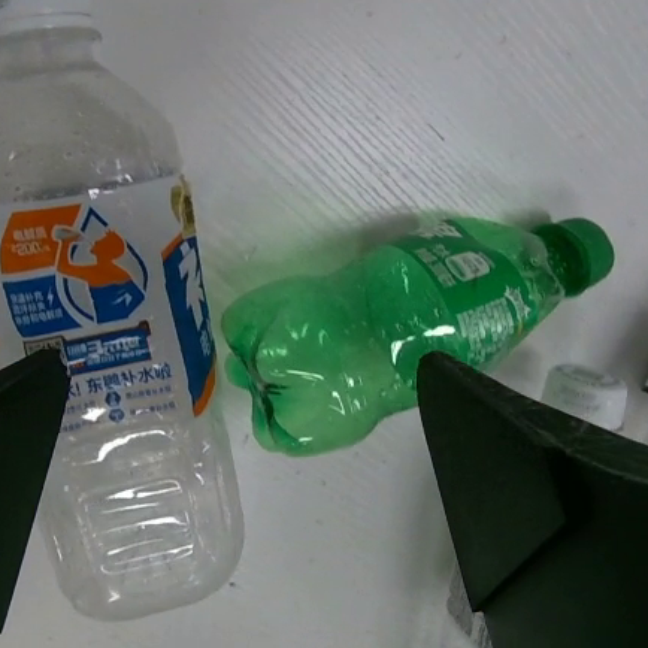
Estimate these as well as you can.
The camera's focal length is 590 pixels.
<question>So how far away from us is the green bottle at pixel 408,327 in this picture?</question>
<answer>~18.8cm</answer>
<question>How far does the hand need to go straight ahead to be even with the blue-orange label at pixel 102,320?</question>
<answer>~1.2cm</answer>
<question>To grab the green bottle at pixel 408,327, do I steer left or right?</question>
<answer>right</answer>
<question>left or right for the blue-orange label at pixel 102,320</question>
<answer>left</answer>
